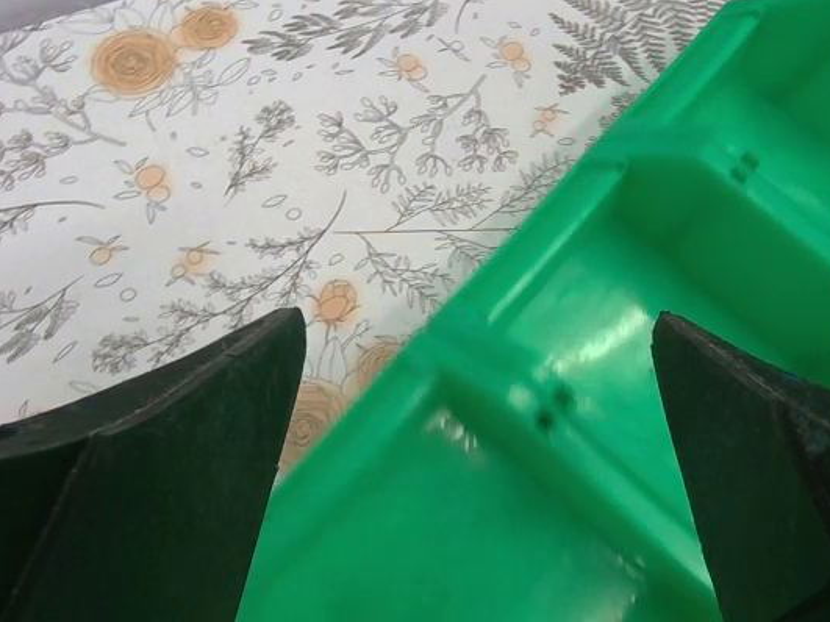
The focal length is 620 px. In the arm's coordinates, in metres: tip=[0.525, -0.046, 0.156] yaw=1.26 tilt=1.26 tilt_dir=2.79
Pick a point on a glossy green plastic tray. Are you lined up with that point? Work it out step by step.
Glossy green plastic tray: at (815, 243)
Spot straight below the gripper: (457, 373)
Gap right in the picture ≈ 0.138 m
Gap up in the picture ≈ 0.053 m
Picture right, in the arm's axes = (cos(yaw), sin(yaw)) = (cos(1.26), sin(1.26)) = (0.306, 0.952)
Picture up, in the arm's axes = (-sin(yaw), cos(yaw)) = (-0.952, 0.306)
Move = gap right · picture right + gap up · picture up = 0.138 · (0.306, 0.952) + 0.053 · (-0.952, 0.306) = (-0.008, 0.148) m
Target = tip + move = (0.525, -0.046) + (-0.008, 0.148) = (0.517, 0.102) m
Distance to move = √((-0.008)² + 0.148²) = 0.148 m
Lined up (within 0.02 m)? 0.148 ≥ 0.02, so no
